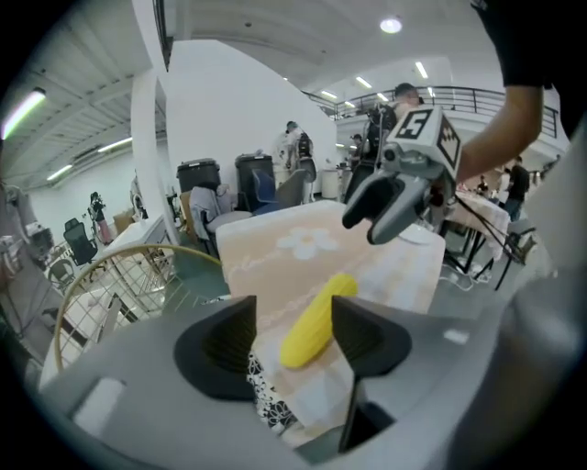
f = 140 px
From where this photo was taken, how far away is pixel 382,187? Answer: 0.19 metres
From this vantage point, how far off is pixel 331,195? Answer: 3.64 metres
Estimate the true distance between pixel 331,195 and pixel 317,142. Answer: 1.53 metres
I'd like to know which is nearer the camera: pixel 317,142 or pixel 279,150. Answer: pixel 279,150
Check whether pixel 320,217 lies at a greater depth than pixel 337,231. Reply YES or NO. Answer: YES
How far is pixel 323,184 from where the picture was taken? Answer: 3.63 metres
